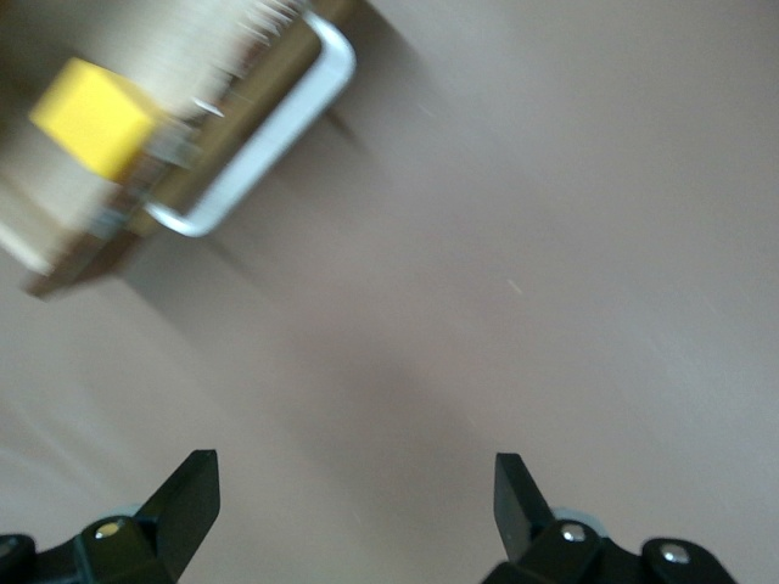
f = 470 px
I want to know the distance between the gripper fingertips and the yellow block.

10.6 inches

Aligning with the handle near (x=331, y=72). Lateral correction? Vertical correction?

Left 1.1 inches, then up 7.4 inches

